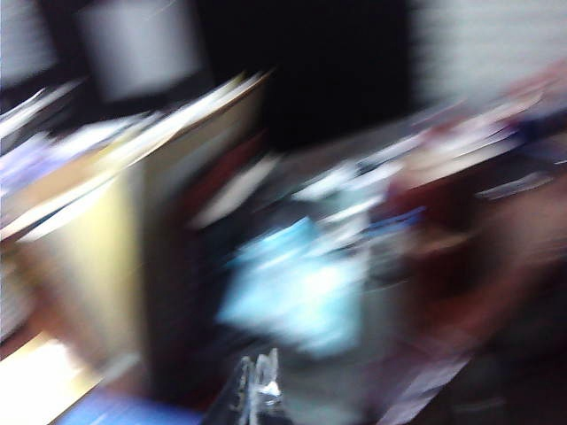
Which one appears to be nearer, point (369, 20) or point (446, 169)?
point (446, 169)

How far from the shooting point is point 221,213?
36.7 centimetres

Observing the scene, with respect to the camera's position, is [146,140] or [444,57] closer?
[146,140]

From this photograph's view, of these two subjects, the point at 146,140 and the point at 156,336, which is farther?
the point at 156,336

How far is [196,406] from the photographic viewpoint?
0.457m

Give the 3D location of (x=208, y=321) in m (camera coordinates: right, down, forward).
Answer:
(-0.087, 0.120, 0.439)

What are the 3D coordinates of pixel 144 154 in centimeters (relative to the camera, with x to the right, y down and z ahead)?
(-9.7, -3.8, 27.4)

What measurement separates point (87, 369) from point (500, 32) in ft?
3.591

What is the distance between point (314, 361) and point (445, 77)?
0.849 metres

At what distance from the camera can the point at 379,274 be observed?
1.076 ft

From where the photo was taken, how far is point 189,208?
0.366 m

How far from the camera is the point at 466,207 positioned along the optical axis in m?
0.561

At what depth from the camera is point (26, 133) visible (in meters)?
0.741

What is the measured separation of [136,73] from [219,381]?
0.788 metres

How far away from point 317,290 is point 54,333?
437 mm

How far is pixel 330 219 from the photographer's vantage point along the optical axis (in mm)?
462

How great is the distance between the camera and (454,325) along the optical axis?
531 mm
